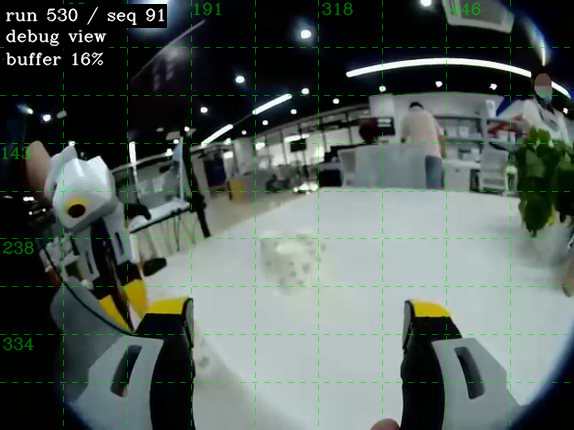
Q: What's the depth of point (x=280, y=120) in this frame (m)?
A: 5.53
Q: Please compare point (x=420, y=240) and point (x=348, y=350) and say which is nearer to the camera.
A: point (x=348, y=350)
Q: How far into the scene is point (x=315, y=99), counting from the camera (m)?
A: 4.60
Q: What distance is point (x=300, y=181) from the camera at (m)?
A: 5.42
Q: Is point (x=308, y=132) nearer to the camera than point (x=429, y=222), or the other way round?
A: point (x=429, y=222)
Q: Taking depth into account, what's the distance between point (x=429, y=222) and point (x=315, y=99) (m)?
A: 5.30
